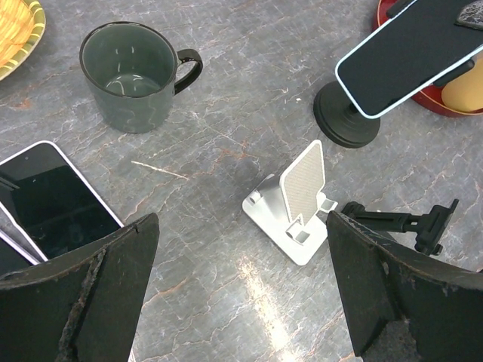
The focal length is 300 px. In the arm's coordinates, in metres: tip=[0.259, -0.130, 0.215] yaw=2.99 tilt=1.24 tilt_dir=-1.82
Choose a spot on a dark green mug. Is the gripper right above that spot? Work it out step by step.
Dark green mug: pixel (130, 63)
Spot straight below the gripper: (195, 259)
Gap right in the image ≈ -0.093 m
Gap up in the image ≈ 0.211 m
Image right, in the arm's axes = (cos(yaw), sin(yaw)) = (cos(2.99), sin(2.99)) = (-0.989, 0.151)
Image up, in the arm's axes = (-sin(yaw), cos(yaw)) = (-0.151, -0.989)
Move = gap right * image right + gap up * image up = -0.093 * (-0.989, 0.151) + 0.211 * (-0.151, -0.989) = (0.060, -0.223) m
Goal = tip + move = (0.259, -0.130) + (0.060, -0.223) = (0.319, -0.353) m
Length of the move = sqrt(0.060^2 + (-0.223)^2) = 0.231 m
Lined up (within 0.02 m)? 0.231 >= 0.02, so no
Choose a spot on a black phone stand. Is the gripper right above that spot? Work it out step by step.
Black phone stand: pixel (339, 120)
Spot straight below the gripper: (195, 259)
Gap right in the image ≈ 0.198 m
Gap up in the image ≈ 0.201 m
Image right, in the arm's axes = (cos(yaw), sin(yaw)) = (cos(2.99), sin(2.99)) = (-0.989, 0.151)
Image up, in the arm's axes = (-sin(yaw), cos(yaw)) = (-0.151, -0.989)
Move = gap right * image right + gap up * image up = 0.198 * (-0.989, 0.151) + 0.201 * (-0.151, -0.989) = (-0.226, -0.169) m
Goal = tip + move = (0.259, -0.130) + (-0.226, -0.169) = (0.033, -0.299) m
Length of the move = sqrt((-0.226)^2 + (-0.169)^2) = 0.282 m
Lined up (within 0.02 m)? 0.282 >= 0.02, so no
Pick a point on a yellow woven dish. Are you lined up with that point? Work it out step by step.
Yellow woven dish: pixel (23, 16)
Spot straight below the gripper: (195, 259)
Gap right in the image ≈ -0.213 m
Gap up in the image ≈ 0.258 m
Image right, in the arm's axes = (cos(yaw), sin(yaw)) = (cos(2.99), sin(2.99)) = (-0.989, 0.151)
Image up, in the arm's axes = (-sin(yaw), cos(yaw)) = (-0.151, -0.989)
Move = gap right * image right + gap up * image up = -0.213 * (-0.989, 0.151) + 0.258 * (-0.151, -0.989) = (0.172, -0.287) m
Goal = tip + move = (0.259, -0.130) + (0.172, -0.287) = (0.431, -0.417) m
Length of the move = sqrt(0.172^2 + (-0.287)^2) = 0.335 m
Lined up (within 0.02 m)? 0.335 >= 0.02, so no
